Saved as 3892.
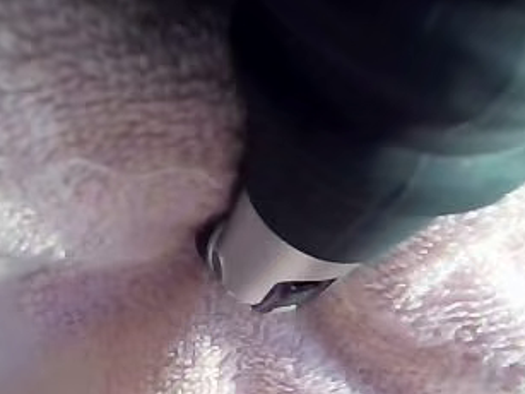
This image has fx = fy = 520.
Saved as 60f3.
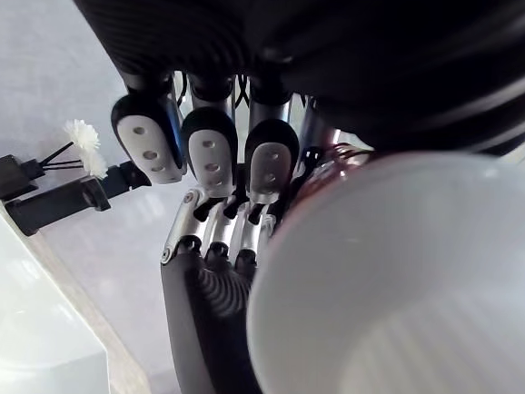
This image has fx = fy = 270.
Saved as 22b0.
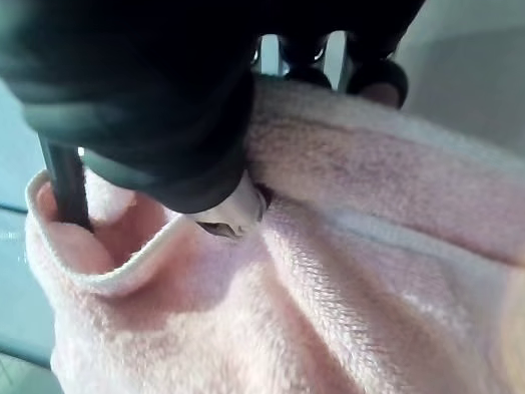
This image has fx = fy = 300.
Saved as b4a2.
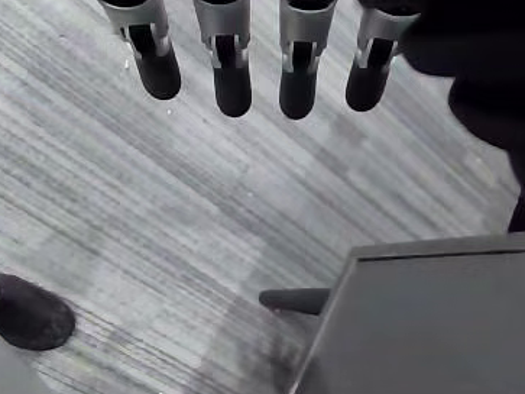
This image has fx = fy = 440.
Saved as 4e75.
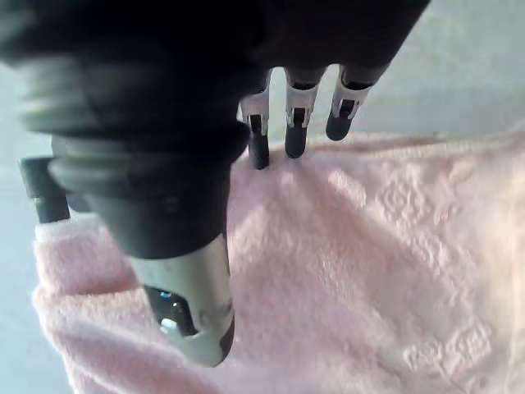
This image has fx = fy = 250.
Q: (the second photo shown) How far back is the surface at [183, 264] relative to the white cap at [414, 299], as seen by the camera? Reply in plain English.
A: Close to 0.055 meters.
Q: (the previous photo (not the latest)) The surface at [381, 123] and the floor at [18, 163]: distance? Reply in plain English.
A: About 0.519 meters apart.
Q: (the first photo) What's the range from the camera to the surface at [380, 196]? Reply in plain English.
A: Its depth is about 0.069 meters.
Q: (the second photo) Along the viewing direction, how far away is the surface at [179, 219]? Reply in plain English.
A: Estimated at 0.142 meters.
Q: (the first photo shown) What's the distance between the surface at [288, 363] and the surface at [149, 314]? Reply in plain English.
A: Around 0.030 meters.
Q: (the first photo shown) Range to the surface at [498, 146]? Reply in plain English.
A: Estimated at 0.069 meters.
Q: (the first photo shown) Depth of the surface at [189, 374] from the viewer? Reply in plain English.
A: Around 0.100 meters.
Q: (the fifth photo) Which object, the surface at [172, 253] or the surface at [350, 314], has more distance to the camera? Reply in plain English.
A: The surface at [350, 314] is the more distant one.
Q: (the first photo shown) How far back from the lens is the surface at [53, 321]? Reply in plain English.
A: 0.112 meters.
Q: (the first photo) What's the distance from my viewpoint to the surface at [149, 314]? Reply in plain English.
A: Somewhere near 0.105 meters.
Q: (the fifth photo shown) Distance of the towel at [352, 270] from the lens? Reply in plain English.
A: Approximately 0.188 meters.
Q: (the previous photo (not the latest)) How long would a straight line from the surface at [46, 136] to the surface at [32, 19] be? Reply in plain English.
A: That's roughly 0.141 meters.
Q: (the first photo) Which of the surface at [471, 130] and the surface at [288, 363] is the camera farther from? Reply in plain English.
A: the surface at [288, 363]
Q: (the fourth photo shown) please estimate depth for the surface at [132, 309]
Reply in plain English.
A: Roughly 0.571 meters from the viewpoint.
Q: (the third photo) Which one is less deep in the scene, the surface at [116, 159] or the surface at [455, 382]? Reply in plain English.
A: The surface at [116, 159] is nearer the lens.
